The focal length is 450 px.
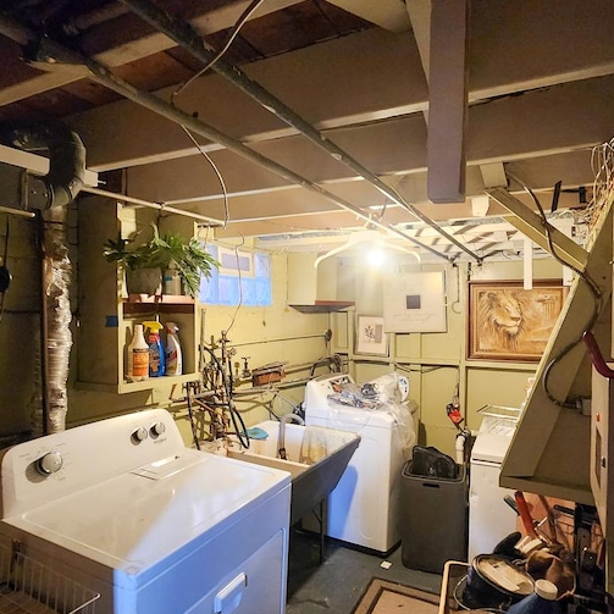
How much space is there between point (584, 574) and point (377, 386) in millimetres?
2528

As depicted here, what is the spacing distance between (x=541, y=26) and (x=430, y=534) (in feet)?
9.69

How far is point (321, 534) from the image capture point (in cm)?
304

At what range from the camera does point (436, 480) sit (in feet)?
9.91

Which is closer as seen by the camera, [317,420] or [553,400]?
[553,400]

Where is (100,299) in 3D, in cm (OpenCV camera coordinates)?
(-93, -3, 206)

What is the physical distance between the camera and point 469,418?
3.95m

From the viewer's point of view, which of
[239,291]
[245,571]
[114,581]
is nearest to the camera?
[114,581]

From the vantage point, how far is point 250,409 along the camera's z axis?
3.32 m

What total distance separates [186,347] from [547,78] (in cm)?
189

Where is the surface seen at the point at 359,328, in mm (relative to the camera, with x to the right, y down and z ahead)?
(527, 228, 4472)

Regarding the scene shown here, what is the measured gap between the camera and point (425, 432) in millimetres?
4148

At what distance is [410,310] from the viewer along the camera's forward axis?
166 inches

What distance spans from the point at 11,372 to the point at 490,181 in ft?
6.57

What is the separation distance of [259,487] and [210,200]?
4.71 feet

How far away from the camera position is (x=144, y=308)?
2.30 meters

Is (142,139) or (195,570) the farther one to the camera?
(142,139)

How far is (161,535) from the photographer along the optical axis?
52.5 inches

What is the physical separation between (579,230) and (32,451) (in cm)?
271

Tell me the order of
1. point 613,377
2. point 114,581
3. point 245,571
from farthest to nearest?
point 245,571, point 114,581, point 613,377

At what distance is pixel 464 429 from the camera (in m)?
3.86

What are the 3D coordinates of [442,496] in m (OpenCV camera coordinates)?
(0.93, 1.30, 2.97)

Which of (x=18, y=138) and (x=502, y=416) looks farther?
(x=502, y=416)
